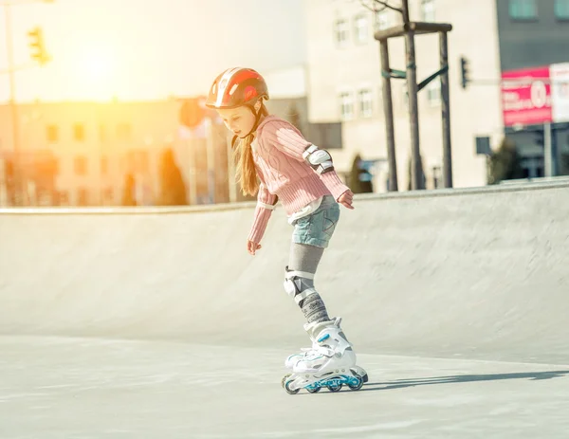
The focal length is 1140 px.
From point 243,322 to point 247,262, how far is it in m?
1.29

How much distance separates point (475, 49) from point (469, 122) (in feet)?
10.9

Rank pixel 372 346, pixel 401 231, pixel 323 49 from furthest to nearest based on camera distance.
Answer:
pixel 323 49
pixel 401 231
pixel 372 346

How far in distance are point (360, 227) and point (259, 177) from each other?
11.6 feet

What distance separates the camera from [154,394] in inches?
245

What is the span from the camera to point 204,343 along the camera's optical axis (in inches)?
338

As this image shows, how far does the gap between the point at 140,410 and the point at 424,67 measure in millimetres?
49213

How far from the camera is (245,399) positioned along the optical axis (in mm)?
5918

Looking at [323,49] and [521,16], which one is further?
[323,49]

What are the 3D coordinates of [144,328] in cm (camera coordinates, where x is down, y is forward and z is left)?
(93, 970, 119)

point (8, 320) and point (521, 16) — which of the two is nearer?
point (8, 320)

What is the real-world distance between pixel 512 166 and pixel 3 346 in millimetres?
37526

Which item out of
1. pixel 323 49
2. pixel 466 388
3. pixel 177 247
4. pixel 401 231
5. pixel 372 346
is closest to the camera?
pixel 466 388

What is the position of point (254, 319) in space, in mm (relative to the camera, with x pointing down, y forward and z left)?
(813, 9328, 244)

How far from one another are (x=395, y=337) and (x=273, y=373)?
4.98 feet

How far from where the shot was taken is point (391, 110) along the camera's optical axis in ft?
41.5

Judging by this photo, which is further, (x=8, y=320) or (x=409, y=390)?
(x=8, y=320)

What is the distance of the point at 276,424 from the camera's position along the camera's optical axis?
5152 mm

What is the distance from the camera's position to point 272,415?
539 cm

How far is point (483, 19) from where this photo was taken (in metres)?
51.9

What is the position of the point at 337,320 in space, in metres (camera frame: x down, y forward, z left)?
(0.55, 6.19, -0.29)

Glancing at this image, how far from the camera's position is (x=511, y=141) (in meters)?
49.1

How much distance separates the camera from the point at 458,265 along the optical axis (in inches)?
350
